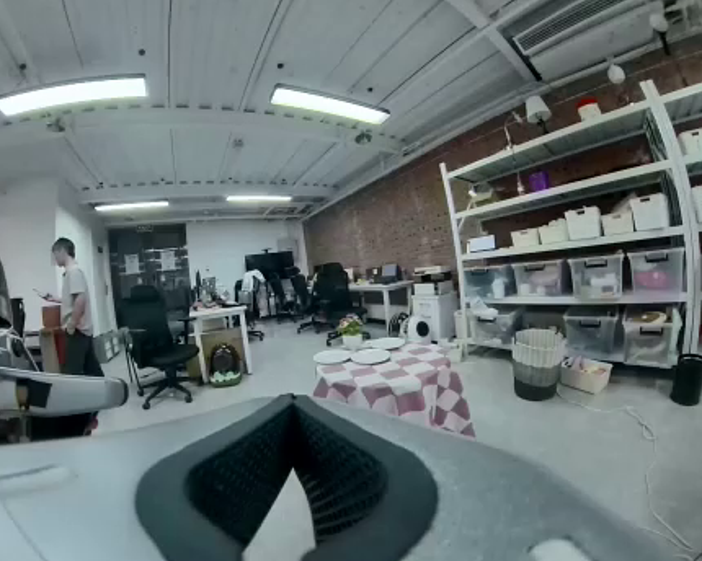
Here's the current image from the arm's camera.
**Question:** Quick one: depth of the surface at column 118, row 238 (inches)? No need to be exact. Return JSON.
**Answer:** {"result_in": 143}

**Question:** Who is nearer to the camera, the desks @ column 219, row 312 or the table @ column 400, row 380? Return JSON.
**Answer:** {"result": "table"}

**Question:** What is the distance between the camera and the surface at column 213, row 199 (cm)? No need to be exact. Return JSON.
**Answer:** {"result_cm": 429}

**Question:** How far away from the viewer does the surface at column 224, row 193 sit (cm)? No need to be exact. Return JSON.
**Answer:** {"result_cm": 381}

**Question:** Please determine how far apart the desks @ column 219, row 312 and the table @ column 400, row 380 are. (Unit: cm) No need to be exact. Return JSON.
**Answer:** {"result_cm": 212}

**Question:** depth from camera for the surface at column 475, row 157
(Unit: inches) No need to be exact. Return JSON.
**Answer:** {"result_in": 108}

